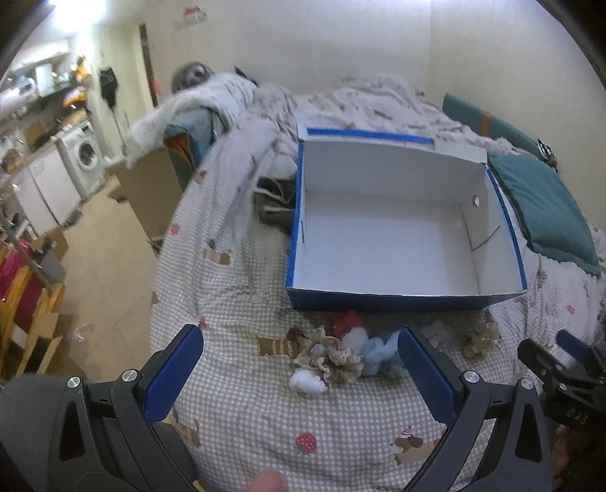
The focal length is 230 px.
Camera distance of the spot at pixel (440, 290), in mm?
332
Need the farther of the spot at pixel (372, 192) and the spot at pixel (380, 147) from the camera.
spot at pixel (372, 192)
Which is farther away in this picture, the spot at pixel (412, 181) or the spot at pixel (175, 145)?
spot at pixel (175, 145)
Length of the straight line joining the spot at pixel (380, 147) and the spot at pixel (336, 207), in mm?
138
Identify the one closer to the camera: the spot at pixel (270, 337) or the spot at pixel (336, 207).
spot at pixel (270, 337)
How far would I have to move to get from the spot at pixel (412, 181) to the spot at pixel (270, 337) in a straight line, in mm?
347
